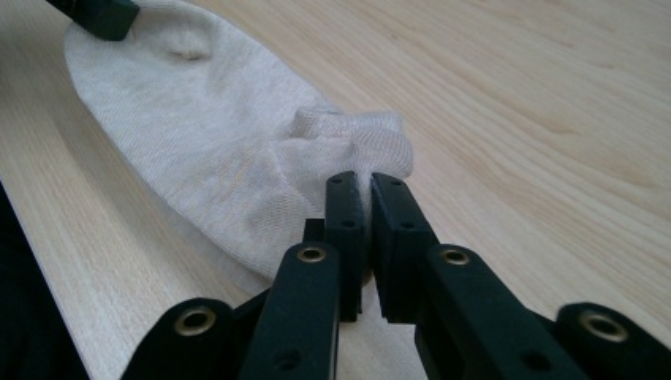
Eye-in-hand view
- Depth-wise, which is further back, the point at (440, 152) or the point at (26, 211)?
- My answer is the point at (440, 152).
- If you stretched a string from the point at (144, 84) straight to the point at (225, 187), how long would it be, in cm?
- approx 8.0 centimetres
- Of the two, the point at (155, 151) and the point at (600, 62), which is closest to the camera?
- the point at (155, 151)
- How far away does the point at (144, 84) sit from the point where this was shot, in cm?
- Its depth is about 15.8 centimetres.
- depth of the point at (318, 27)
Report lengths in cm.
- That's 25.2 centimetres.
